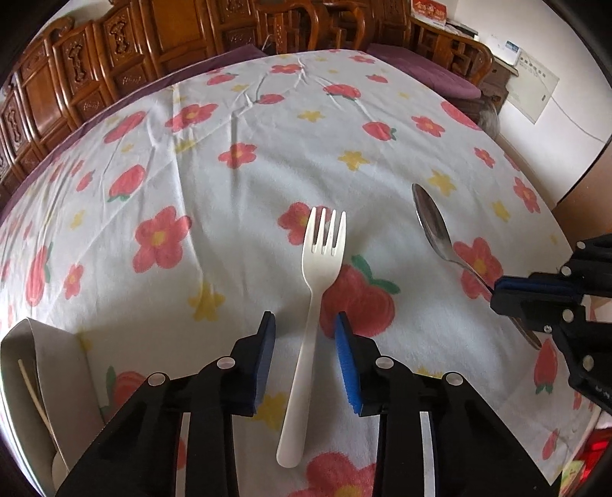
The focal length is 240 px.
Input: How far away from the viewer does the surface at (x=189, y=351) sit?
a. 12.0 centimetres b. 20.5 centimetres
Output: a
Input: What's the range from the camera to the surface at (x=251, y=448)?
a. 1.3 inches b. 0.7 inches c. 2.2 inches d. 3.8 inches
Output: d
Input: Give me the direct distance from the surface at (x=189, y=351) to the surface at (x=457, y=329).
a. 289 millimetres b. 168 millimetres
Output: b
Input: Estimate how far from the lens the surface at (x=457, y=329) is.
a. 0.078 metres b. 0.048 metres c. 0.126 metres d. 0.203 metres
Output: c
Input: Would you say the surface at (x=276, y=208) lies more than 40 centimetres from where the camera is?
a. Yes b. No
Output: b
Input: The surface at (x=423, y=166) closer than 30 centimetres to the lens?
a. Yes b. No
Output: a
